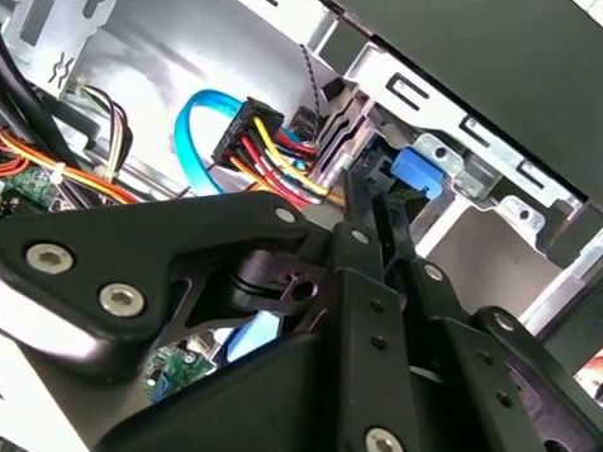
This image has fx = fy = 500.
Seen from the camera, pixel (533, 176) lies at a depth of 0.146 m.
Compared with pixel (445, 434), pixel (356, 67) is farther from the lens by 0.056 m.
Measured from the camera, pixel (205, 229) is 0.097 m away.
Measured point to point, pixel (356, 67) and pixel (412, 319) are 0.069 m apart.
